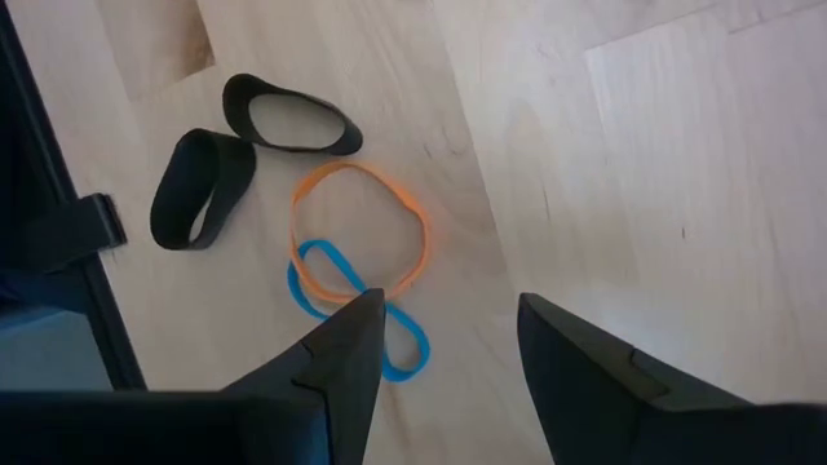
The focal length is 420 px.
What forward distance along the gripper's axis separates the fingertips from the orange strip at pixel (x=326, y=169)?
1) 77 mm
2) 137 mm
1)
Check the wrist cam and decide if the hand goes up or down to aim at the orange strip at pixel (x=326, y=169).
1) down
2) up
2)
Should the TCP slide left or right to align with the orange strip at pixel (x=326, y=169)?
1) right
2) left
2)
